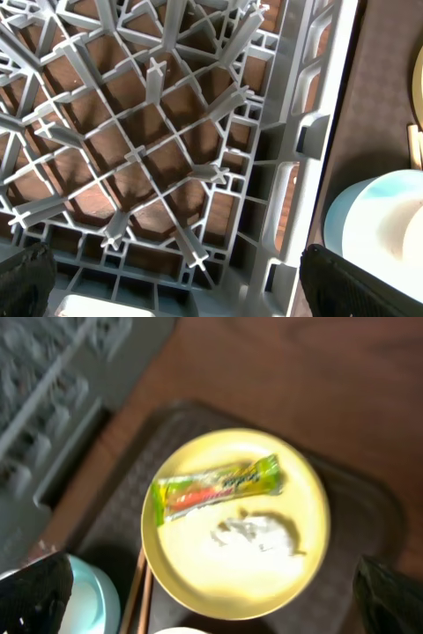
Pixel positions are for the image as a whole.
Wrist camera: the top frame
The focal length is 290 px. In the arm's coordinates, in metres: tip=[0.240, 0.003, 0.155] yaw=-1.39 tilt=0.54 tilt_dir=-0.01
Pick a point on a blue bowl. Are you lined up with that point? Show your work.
Blue bowl: at (357, 211)
Where the gripper would land: (152, 208)
Gap right in the image ≈ 0.154 m
Gap up in the image ≈ 0.003 m
Image right, in the arm's axes = (cos(yaw), sin(yaw)) = (cos(-1.39), sin(-1.39)) = (0.180, -0.984)
Image up, in the arm's axes = (-sin(yaw), cos(yaw)) = (0.984, 0.180)
Move = gap right × image right + gap up × image up = 0.154 × (0.180, -0.984) + 0.003 × (0.984, 0.180) = (0.031, -0.151) m
Target = tip + move = (0.240, 0.003) + (0.031, -0.151) = (0.271, -0.148) m
Length of the move = √(0.031² + (-0.151)²) = 0.154 m
Lined up (within 0.02 m)? 0.154 ≥ 0.02, so no
